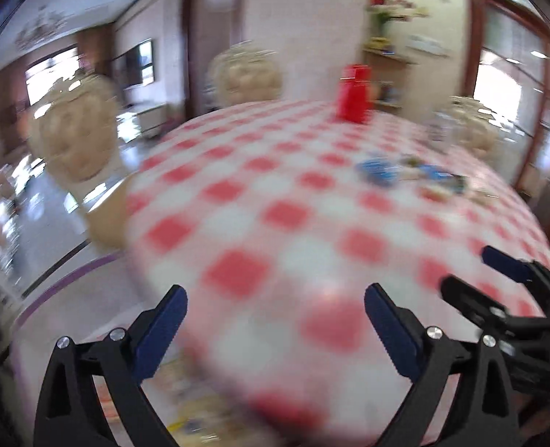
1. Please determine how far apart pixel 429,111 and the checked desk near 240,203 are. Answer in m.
1.694 m
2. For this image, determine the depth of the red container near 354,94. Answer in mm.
683 mm
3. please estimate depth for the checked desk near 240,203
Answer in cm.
32.5 cm
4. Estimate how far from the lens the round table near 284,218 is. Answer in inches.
12.0 in
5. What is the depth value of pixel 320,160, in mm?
458 mm
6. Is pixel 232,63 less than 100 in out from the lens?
Yes
